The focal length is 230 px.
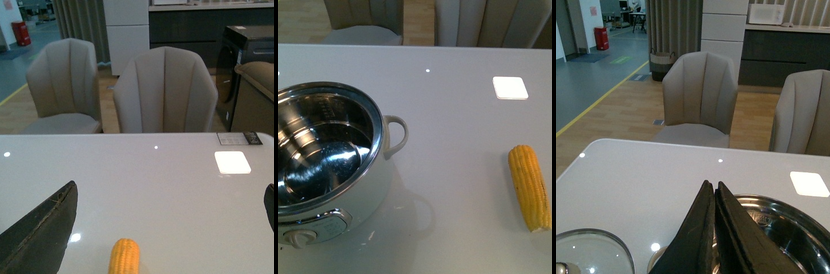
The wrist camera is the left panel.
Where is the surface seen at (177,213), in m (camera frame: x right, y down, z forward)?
(0.093, 0.175, 0.510)

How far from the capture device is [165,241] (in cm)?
44.8

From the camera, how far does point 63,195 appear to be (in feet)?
0.292

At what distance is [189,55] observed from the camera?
39.11 inches

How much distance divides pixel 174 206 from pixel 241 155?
0.293 metres

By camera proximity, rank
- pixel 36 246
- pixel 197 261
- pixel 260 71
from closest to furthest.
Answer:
pixel 36 246 < pixel 197 261 < pixel 260 71

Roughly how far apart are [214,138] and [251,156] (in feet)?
0.451

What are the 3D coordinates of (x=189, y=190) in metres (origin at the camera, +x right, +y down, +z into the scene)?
(0.133, 0.137, 0.569)

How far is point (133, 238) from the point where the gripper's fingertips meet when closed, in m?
0.397

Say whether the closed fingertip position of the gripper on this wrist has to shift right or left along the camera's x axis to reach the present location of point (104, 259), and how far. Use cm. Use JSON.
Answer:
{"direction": "left", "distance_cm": 7.3}

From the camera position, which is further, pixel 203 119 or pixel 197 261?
pixel 203 119

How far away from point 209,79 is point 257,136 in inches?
13.96

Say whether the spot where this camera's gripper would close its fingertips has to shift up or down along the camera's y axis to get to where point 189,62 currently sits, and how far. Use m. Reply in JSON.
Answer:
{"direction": "up", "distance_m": 0.354}

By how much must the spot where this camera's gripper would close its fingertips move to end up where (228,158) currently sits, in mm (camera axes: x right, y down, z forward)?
(261, 42, 565)

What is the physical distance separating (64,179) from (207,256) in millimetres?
414

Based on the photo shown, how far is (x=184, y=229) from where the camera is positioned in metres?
0.471

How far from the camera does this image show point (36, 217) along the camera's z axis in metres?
0.077

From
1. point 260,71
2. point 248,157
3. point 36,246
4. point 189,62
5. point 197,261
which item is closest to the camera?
point 36,246

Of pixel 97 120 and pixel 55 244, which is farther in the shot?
pixel 97 120

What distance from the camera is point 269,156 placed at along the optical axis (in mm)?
667

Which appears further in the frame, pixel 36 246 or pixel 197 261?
pixel 197 261

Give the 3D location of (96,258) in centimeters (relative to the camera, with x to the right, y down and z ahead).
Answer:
(-7.4, 22.1, 41.5)

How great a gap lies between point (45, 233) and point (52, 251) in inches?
0.40

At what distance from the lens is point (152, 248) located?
43.3 centimetres

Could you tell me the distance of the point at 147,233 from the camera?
1.524ft

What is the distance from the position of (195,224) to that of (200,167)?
7.87 inches

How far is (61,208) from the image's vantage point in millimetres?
85
